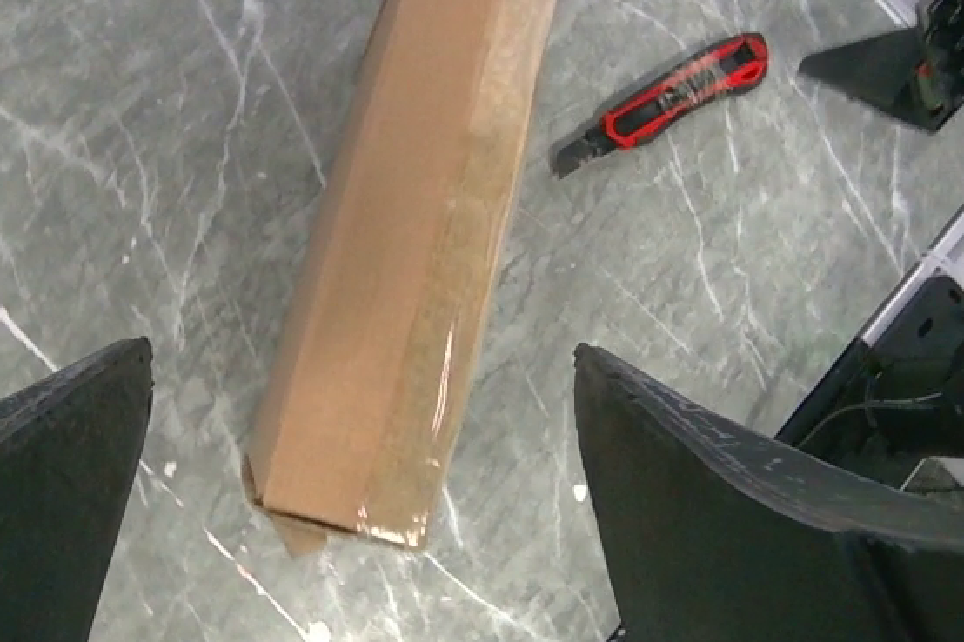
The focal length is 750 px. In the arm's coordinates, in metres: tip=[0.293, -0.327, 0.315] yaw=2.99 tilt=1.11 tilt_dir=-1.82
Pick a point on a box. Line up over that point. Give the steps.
Box: at (359, 413)
Going straight down, the gripper lands at: (306, 389)
Error right in the picture ≈ 0.018 m
Error up in the picture ≈ -0.008 m
Picture right, in the arm's axes = (cos(yaw), sin(yaw)) = (cos(2.99), sin(2.99)) = (-0.989, 0.151)
Picture up, in the arm's axes = (-sin(yaw), cos(yaw)) = (-0.151, -0.989)
Move = error right · picture right + error up · picture up = 0.018 · (-0.989, 0.151) + (-0.008) · (-0.151, -0.989) = (-0.017, 0.011) m
New position = tip + move = (0.293, -0.327) + (-0.017, 0.011) = (0.276, -0.316) m
Distance to move = √((-0.017)² + 0.011²) = 0.02025 m
Lined up before moving (within 0.02 m)? 0.02025 ≥ 0.02, so no
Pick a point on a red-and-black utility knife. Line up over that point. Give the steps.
Red-and-black utility knife: at (717, 72)
Going straight down, the gripper lands at: (306, 389)
Error right in the picture ≈ 0.282 m
Error up in the picture ≈ 0.224 m
Picture right, in the arm's axes = (cos(yaw), sin(yaw)) = (cos(2.99), sin(2.99)) = (-0.989, 0.151)
Picture up, in the arm's axes = (-sin(yaw), cos(yaw)) = (-0.151, -0.989)
Move = error right · picture right + error up · picture up = 0.282 · (-0.989, 0.151) + 0.224 · (-0.151, -0.989) = (-0.313, -0.179) m
New position = tip + move = (0.293, -0.327) + (-0.313, -0.179) = (-0.020, -0.506) m
Distance to move = √((-0.313)² + (-0.179)²) = 0.361 m
Lined up before moving (within 0.02 m)? 0.361 ≥ 0.02, so no
